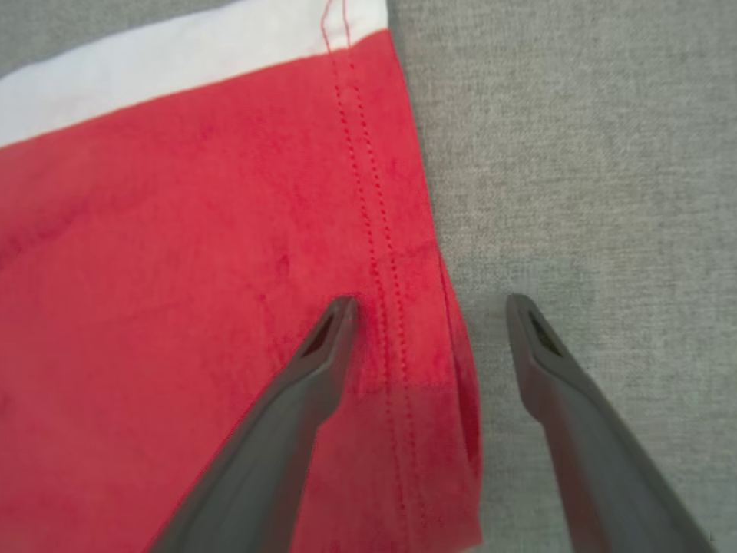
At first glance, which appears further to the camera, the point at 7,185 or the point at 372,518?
the point at 7,185

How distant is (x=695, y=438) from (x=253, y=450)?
0.372ft

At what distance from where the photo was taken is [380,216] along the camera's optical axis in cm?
10.5

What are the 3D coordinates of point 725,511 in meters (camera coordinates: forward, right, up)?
(0.091, 0.100, -0.067)

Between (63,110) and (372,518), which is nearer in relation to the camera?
(372,518)

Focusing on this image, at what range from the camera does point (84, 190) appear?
12.4cm

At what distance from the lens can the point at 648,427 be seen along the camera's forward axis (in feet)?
0.31

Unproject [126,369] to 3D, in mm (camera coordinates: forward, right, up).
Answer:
(123, -73, -28)

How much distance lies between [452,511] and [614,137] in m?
0.11

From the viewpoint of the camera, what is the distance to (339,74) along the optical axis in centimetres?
10.8

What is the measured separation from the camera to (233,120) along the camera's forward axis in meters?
0.12

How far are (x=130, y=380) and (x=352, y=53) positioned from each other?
118 mm

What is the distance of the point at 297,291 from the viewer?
0.11 metres

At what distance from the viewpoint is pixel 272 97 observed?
11.3 centimetres

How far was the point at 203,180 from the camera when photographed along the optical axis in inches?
4.62

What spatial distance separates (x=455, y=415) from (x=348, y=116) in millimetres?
89

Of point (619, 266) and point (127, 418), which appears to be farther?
point (127, 418)

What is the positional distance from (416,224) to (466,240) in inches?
0.60

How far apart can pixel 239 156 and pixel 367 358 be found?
2.74 inches

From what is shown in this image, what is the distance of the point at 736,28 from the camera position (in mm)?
89

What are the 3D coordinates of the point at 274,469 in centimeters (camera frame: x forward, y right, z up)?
(6.6, -1.6, -3.3)
